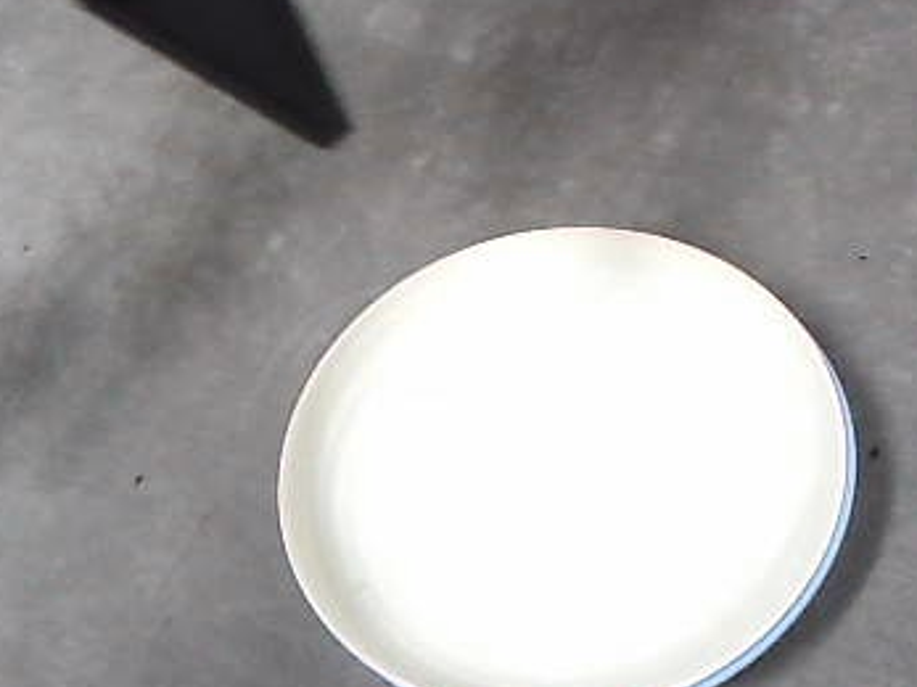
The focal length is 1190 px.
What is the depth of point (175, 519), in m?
0.51
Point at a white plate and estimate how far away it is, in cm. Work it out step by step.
Position in the image: (566, 474)
Opposite edges: (373, 673), (759, 286)
Size in pixels = sqrt((759 - 373)^2 + (673 - 286)^2) = 547 px
Physical size ≈ 20.1 cm
Distance from the camera = focal length * physical size / size in pixels = 1190 * 20.1 / 547 = 43.7 cm
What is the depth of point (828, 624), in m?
0.40
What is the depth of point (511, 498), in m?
0.45
